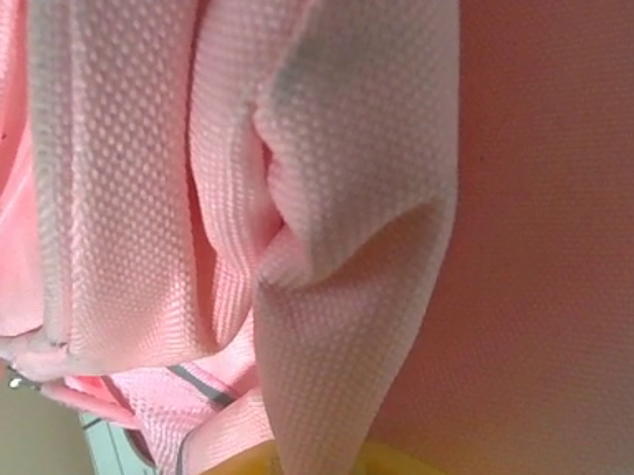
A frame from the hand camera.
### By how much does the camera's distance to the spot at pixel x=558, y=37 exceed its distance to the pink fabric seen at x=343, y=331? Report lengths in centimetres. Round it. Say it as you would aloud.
two centimetres

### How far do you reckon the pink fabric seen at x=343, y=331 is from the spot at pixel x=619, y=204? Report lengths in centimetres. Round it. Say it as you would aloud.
five centimetres

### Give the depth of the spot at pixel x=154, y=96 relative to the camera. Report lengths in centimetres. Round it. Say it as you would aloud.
six centimetres

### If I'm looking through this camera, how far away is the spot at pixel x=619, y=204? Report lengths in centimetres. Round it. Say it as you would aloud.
nine centimetres

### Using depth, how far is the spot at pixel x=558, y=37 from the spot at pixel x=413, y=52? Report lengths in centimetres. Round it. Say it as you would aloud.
four centimetres

